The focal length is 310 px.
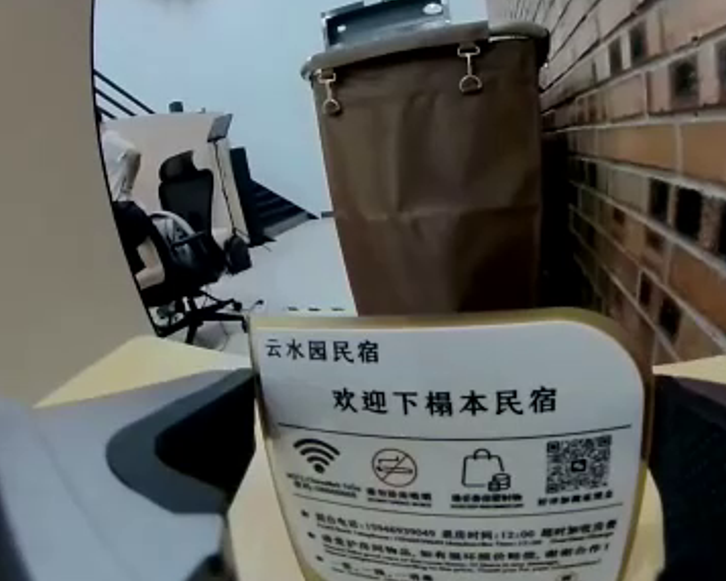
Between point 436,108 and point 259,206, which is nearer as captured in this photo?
point 436,108

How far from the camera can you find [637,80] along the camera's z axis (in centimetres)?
19.6

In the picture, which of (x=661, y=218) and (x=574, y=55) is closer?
(x=661, y=218)

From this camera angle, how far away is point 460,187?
412mm

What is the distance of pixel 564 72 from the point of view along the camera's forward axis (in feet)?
1.450

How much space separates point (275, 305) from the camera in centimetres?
218.5

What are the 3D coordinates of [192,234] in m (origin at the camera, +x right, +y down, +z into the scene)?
(-1.000, -0.288, 1.751)

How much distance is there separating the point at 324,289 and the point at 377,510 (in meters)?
2.191

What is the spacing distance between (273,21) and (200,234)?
3902 millimetres

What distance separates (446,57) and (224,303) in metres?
2.081

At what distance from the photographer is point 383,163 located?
1.481 ft

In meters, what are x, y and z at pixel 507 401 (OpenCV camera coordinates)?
(0.034, 0.029, 0.070)

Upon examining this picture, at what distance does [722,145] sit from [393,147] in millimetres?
408

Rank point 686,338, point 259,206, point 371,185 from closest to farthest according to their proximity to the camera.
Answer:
point 686,338, point 371,185, point 259,206

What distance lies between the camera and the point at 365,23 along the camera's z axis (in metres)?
3.141

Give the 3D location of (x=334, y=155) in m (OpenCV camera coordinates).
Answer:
(-0.055, -0.223, 0.493)

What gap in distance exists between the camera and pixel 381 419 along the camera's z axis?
0.278ft

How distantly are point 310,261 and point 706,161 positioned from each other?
2885mm

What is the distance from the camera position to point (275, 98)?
3996mm

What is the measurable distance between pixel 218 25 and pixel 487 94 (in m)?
5.628

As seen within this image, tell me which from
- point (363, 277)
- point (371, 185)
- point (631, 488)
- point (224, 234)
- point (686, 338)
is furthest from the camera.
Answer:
point (224, 234)

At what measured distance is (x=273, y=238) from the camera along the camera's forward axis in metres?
3.943

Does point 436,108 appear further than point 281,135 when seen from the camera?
No
